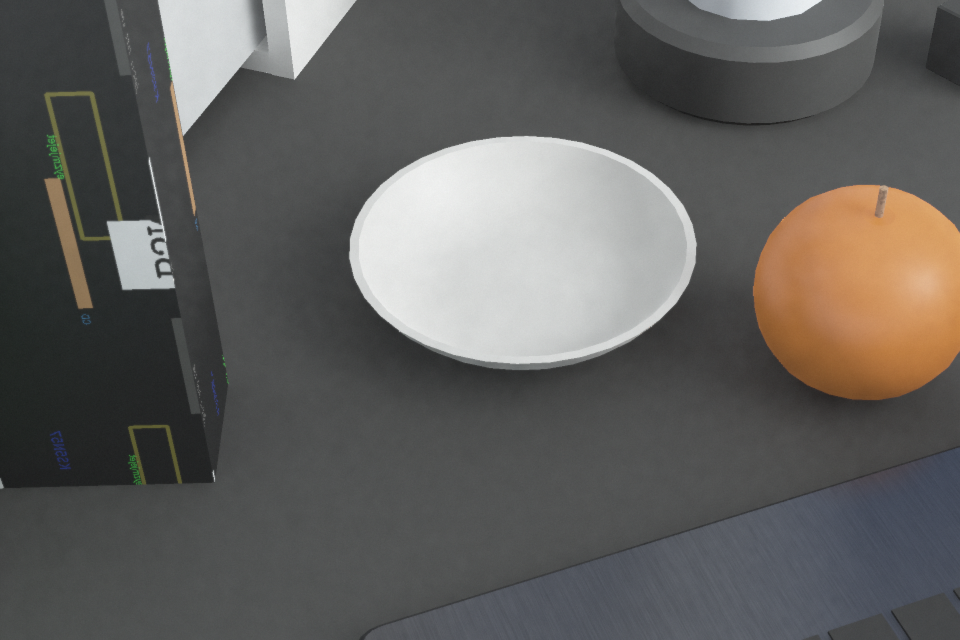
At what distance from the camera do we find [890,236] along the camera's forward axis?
1.543 feet

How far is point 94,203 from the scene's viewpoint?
1.352 feet

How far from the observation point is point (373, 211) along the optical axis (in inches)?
21.36

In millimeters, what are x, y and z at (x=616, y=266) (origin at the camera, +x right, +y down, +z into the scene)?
(46, -18, 547)

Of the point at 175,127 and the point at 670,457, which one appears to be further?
the point at 670,457

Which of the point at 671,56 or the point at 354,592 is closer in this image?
the point at 354,592

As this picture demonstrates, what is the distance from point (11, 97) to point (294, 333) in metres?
0.16

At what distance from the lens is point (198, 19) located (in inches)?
23.14

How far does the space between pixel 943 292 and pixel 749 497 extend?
0.08 meters

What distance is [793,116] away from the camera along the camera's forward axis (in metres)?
0.60

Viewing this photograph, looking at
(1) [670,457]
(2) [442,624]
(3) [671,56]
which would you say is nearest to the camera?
(2) [442,624]

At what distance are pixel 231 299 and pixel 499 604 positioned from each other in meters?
0.16

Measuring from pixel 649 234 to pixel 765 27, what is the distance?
0.10 meters

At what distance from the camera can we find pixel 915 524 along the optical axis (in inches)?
17.92

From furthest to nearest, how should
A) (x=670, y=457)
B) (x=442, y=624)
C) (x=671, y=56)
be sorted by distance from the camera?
(x=671, y=56) → (x=670, y=457) → (x=442, y=624)

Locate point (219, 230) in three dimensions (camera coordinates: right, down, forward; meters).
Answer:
(-0.092, -0.032, 0.573)

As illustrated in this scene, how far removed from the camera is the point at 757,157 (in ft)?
1.96

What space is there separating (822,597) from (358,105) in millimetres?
281

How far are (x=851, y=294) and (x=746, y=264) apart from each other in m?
0.09

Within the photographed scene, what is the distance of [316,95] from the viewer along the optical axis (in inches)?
24.82

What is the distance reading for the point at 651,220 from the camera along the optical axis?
547 millimetres

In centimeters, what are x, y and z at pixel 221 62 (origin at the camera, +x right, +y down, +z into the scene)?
(-9.7, -9.7, 61.3)

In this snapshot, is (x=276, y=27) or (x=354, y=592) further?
(x=276, y=27)
